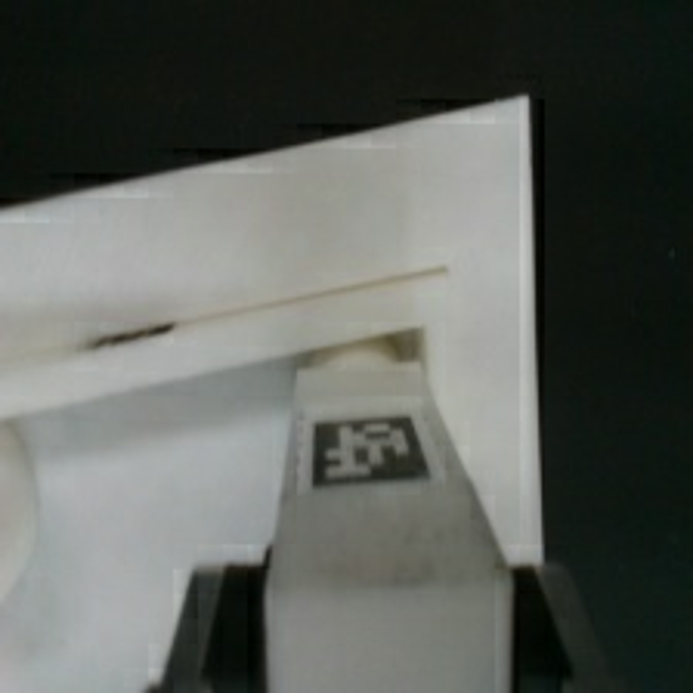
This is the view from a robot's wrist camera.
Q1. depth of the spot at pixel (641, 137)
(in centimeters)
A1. The depth is 14.0 cm.

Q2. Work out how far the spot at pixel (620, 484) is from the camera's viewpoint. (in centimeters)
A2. 15.2 cm, roughly.

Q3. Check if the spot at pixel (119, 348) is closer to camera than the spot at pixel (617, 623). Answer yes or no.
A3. yes

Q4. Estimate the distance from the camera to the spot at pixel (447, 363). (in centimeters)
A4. About 12.1 cm.

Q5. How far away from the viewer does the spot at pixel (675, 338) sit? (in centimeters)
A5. I'd say 14.6 cm.

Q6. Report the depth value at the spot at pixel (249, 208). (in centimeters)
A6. The depth is 11.9 cm.

